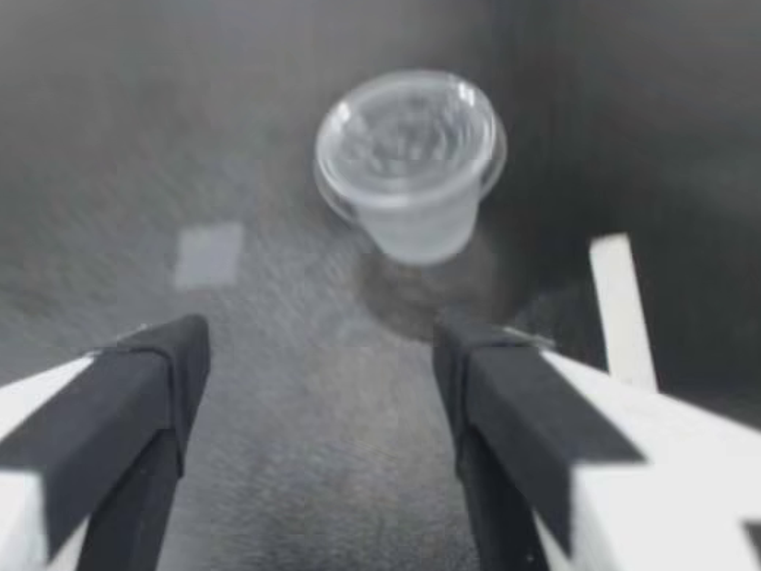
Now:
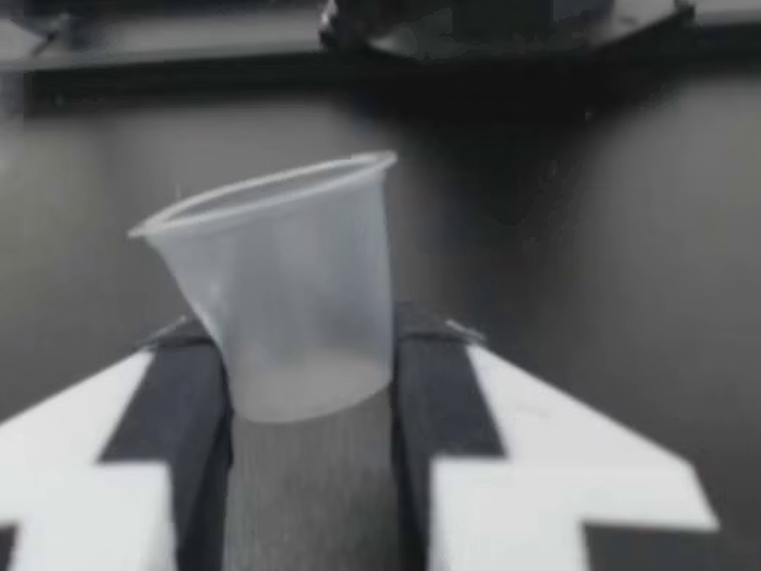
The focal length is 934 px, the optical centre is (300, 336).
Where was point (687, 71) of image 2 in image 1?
out of view
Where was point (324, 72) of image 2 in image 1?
out of view
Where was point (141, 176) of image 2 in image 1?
out of view
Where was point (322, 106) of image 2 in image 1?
out of view
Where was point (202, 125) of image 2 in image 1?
out of view
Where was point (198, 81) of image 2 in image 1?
out of view
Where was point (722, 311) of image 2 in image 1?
out of view
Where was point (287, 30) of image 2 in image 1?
out of view
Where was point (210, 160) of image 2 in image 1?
out of view
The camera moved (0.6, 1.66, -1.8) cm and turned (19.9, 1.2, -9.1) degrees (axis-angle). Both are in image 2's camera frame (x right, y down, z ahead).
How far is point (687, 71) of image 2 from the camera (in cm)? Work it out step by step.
In image 1: out of view, so can't triangulate
Depth: about 50.1 cm
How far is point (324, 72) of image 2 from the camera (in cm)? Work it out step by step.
In image 1: out of view, so can't triangulate
Depth: about 55.2 cm
